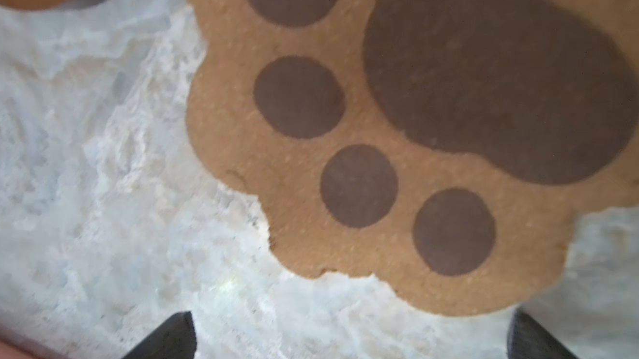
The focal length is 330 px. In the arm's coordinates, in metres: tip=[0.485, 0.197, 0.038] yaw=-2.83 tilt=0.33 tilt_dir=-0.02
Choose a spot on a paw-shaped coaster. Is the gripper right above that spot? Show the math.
Paw-shaped coaster: at (500, 26)
Spot straight below the gripper: (354, 291)
Error right in the image ≈ 0.031 m
Error up in the image ≈ 0.079 m
Image right, in the arm's axes = (cos(yaw), sin(yaw)) = (cos(-2.83), sin(-2.83)) = (-0.952, -0.307)
Image up, in the arm's axes = (-sin(yaw), cos(yaw)) = (0.307, -0.952)
Move = error right × image right + error up × image up = 0.031 × (-0.952, -0.307) + 0.079 × (0.307, -0.952) = (-0.005, -0.085) m
Target = tip + move = (0.485, 0.197) + (-0.005, -0.085) = (0.480, 0.112) m
Distance to move = √((-0.005)² + (-0.085)²) = 0.085 m
Lined up (within 0.02 m)? 0.085 ≥ 0.02, so no
